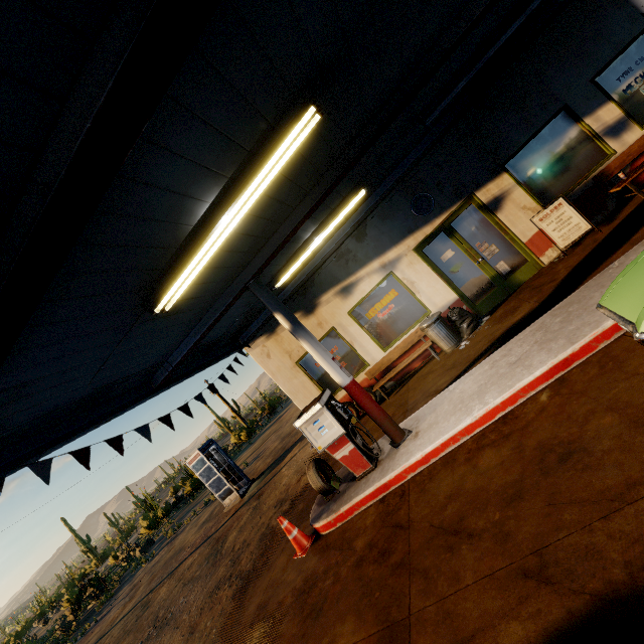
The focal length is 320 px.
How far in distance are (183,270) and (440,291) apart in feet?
22.1

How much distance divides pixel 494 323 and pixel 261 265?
214 inches

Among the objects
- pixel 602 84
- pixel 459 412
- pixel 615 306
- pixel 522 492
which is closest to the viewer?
pixel 615 306

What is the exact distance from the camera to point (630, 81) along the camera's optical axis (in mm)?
6895

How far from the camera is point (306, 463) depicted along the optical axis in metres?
10.2

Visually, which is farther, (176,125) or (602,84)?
(602,84)

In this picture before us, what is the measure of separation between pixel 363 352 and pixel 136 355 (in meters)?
5.99

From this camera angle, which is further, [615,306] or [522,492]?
[522,492]

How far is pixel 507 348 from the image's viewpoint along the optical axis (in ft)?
17.7

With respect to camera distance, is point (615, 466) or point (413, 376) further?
point (413, 376)

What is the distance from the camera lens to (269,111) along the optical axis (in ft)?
9.71

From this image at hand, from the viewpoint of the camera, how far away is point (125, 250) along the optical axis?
2980mm

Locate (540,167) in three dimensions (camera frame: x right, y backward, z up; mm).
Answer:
(5145, -7570, 3631)

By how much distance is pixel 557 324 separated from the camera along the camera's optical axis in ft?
15.7

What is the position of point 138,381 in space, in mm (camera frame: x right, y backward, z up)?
(-3527, -6184, -1150)

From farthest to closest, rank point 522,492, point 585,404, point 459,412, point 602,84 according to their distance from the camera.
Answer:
point 602,84 > point 459,412 > point 585,404 > point 522,492

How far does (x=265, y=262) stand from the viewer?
5562 millimetres

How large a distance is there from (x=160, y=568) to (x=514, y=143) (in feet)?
66.8

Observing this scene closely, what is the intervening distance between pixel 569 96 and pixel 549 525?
348 inches

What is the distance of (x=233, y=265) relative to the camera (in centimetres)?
519

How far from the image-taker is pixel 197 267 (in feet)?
12.8

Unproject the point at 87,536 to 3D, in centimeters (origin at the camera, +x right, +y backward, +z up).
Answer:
(-4063, -5569, -3715)

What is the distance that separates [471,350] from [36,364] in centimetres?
735
